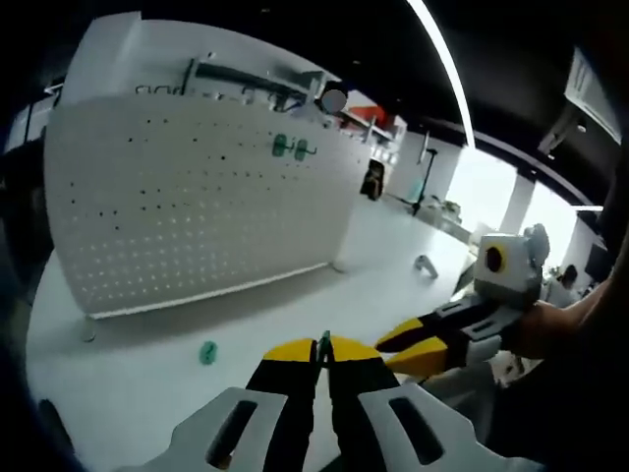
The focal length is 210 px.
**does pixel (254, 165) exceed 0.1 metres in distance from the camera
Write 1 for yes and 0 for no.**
1

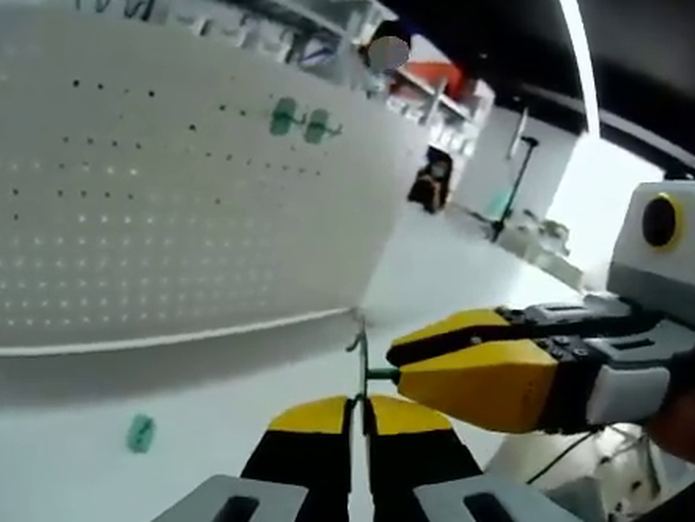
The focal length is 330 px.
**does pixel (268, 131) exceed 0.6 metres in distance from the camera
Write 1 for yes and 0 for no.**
0

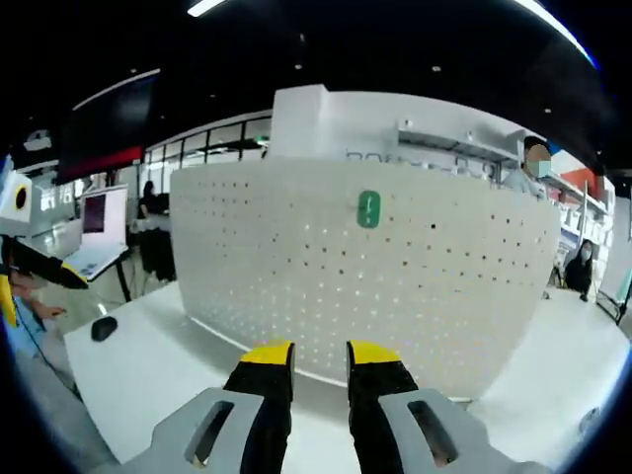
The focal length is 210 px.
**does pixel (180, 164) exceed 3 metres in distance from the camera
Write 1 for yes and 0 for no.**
1

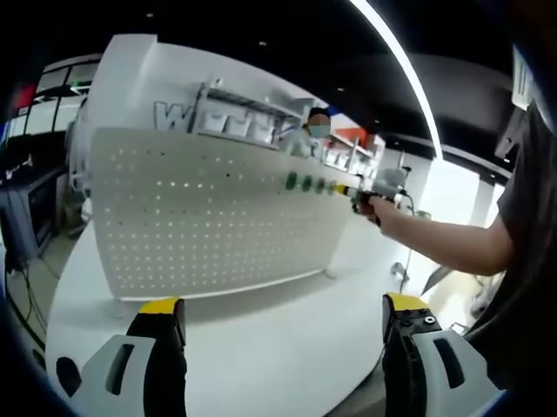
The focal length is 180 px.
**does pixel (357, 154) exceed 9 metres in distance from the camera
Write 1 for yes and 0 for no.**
0

